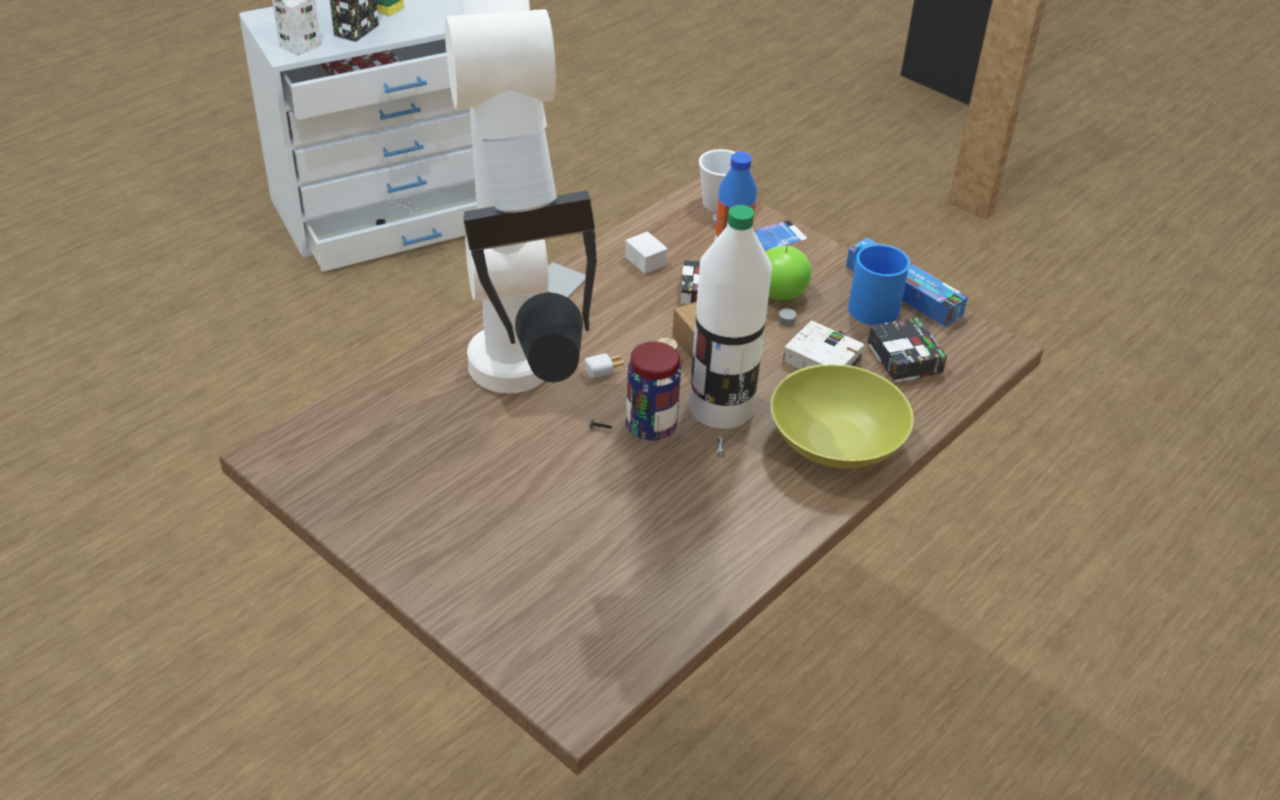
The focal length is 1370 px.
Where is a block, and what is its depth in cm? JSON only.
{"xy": [646, 252], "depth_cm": 202.6}
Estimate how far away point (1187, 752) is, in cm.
255.8
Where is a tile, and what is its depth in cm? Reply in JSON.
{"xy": [564, 280], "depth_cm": 201.6}
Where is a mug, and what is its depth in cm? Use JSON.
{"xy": [878, 283], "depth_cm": 192.0}
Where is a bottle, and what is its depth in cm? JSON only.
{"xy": [730, 324], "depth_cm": 168.0}
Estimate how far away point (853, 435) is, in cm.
179.0
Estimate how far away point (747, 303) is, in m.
1.660
